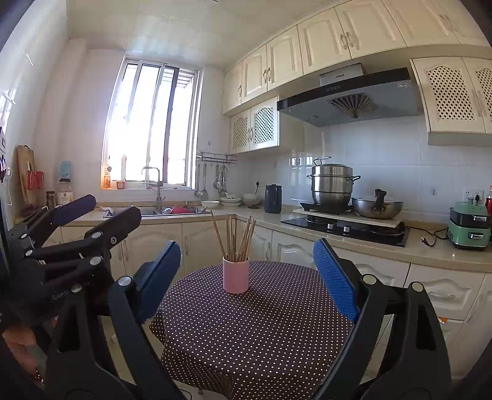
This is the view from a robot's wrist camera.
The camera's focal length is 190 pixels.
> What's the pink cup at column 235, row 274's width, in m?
0.078
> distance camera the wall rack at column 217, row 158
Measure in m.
1.972
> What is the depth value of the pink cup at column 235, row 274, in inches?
20.1
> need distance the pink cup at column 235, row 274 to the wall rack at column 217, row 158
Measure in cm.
159.5
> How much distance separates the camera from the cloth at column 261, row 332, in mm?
341
